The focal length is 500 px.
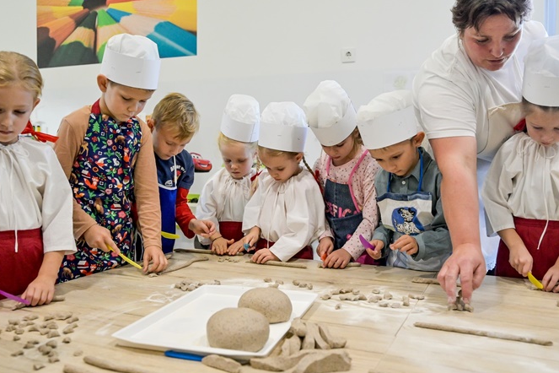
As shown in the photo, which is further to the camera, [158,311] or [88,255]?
[88,255]

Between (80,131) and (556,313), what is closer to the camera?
(556,313)

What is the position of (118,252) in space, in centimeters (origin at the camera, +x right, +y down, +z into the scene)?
(-47, 19, 146)

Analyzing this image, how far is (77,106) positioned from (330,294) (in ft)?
10.6

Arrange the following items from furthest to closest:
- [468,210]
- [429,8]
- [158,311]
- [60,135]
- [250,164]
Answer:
1. [429,8]
2. [250,164]
3. [60,135]
4. [468,210]
5. [158,311]

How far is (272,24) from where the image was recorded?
126 inches

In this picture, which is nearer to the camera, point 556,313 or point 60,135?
point 556,313

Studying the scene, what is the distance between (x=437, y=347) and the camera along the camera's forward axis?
92 centimetres

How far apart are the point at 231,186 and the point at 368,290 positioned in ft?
3.42

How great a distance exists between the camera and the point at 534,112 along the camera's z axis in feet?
4.54

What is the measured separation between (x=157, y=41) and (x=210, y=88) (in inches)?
22.3

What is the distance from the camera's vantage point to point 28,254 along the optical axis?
1296 mm

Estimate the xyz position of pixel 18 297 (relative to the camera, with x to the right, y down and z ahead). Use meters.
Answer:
(-0.61, 0.26, 1.16)

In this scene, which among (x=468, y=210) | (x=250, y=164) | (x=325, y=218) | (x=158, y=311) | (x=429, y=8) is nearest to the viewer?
(x=158, y=311)

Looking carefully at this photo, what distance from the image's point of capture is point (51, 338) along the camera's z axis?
955 millimetres

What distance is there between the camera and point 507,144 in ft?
4.82

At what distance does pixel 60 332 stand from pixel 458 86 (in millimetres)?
1253

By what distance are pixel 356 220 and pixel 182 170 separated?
30.8 inches

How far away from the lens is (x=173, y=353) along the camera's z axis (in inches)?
34.5

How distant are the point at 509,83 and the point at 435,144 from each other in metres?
0.33

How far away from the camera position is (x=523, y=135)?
1.46m

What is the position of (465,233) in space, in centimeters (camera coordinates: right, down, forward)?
(47, 12, 127)

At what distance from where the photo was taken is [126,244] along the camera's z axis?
1740mm
